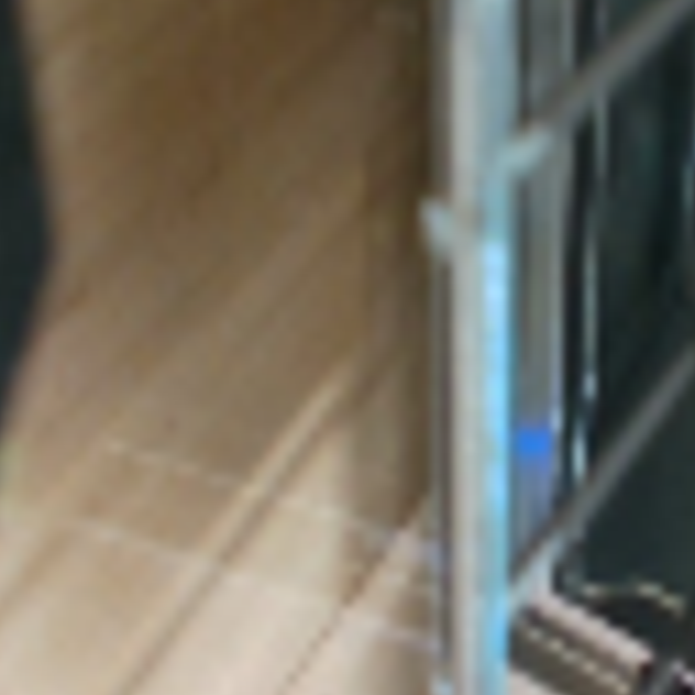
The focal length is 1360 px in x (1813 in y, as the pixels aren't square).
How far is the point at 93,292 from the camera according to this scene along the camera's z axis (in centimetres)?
18.2

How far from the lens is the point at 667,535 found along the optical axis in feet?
0.905

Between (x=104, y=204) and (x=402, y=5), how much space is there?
2.88 inches

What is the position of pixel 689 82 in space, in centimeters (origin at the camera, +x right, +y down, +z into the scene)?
(8.1, -4.7, 31.8)

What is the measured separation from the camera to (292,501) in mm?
235

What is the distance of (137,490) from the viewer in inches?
7.79

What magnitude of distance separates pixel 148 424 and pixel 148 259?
0.062 ft

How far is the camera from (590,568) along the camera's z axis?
270 mm

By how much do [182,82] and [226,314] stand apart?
30mm

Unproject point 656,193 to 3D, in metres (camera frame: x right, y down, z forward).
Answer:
(0.074, -0.028, 0.321)

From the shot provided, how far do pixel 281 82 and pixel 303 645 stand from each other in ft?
0.266

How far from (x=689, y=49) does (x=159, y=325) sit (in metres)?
0.168

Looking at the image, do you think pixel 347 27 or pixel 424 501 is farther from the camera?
pixel 424 501

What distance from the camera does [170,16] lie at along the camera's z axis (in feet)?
0.603

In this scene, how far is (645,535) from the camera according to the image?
275 millimetres

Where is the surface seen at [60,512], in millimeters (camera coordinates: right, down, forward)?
(-37, 16, 185)

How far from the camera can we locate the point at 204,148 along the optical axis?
19.5 centimetres

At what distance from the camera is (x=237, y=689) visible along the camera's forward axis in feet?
0.763

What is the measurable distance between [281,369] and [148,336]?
35 millimetres
